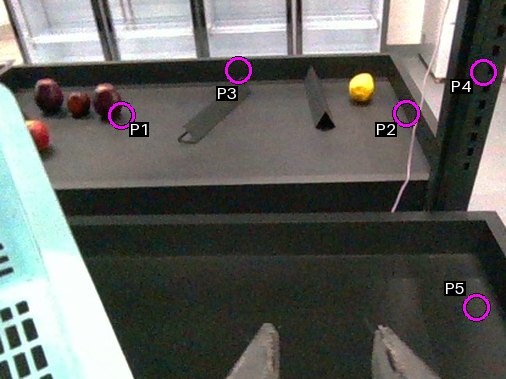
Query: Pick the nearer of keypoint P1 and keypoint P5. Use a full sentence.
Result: Of keypoint P1 and keypoint P5, the camera is closer to keypoint P5.
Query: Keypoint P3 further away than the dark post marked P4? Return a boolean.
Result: True
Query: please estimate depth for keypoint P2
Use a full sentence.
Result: From where the picture was taken, keypoint P2 is about 1.25 m away.
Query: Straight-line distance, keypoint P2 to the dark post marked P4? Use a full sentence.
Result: In the real scene, keypoint P2 and the dark post marked P4 are separated by 0.60 m, point to point.
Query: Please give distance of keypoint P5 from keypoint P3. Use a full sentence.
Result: As the crow flies, keypoint P5 to keypoint P3 is 1.05 m.
